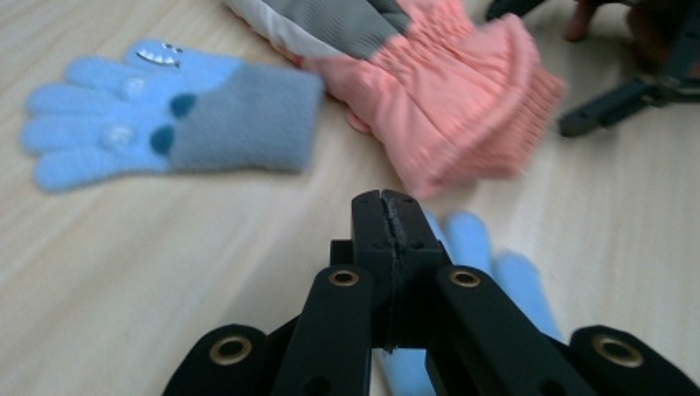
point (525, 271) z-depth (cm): 16.1
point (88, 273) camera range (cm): 14.0
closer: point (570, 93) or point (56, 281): point (56, 281)
